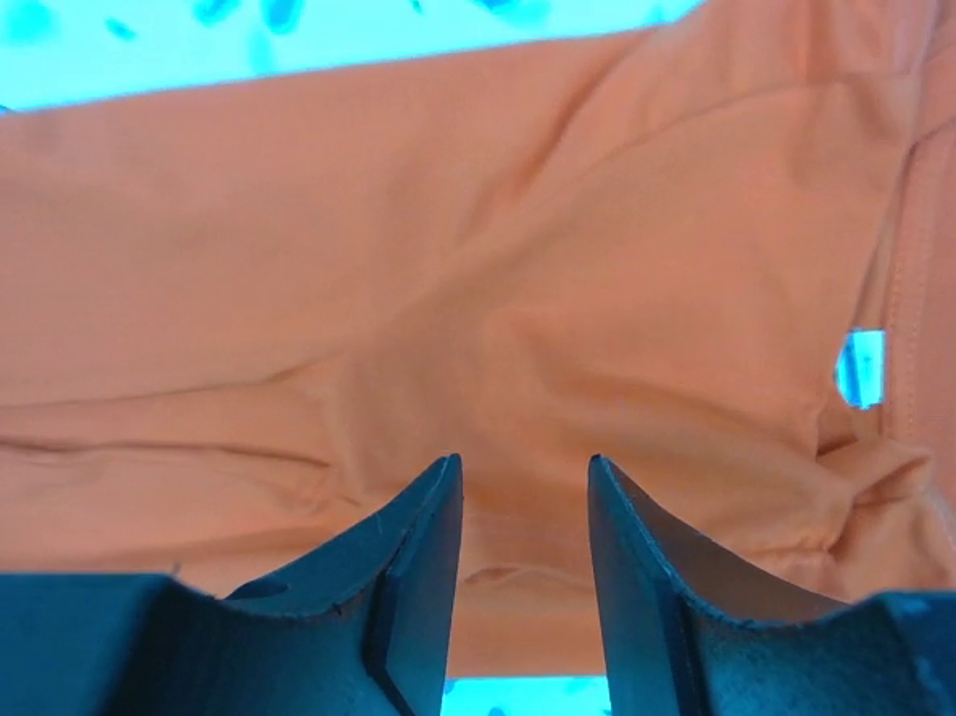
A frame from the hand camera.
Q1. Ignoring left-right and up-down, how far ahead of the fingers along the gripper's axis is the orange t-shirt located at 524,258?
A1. about 0.096 m

